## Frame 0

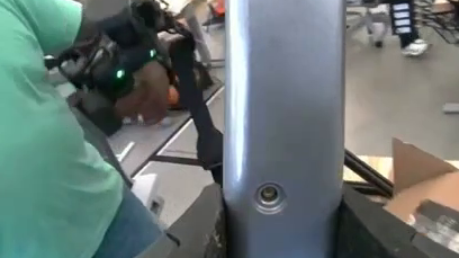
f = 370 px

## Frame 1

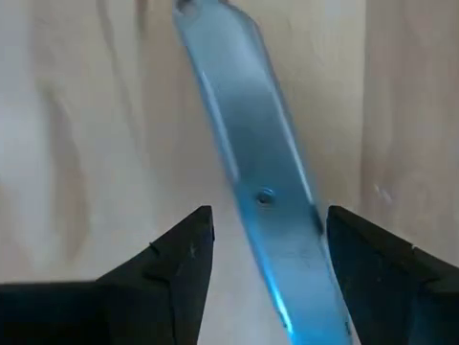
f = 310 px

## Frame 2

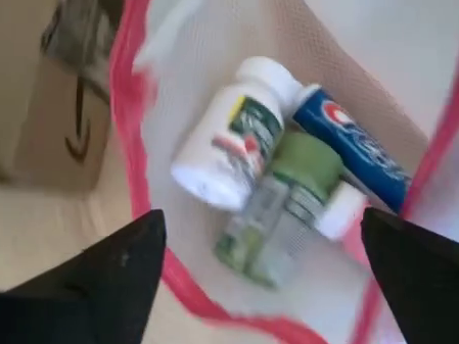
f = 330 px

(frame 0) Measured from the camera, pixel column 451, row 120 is 2.3m away.
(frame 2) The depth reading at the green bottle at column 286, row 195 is 0.2m.
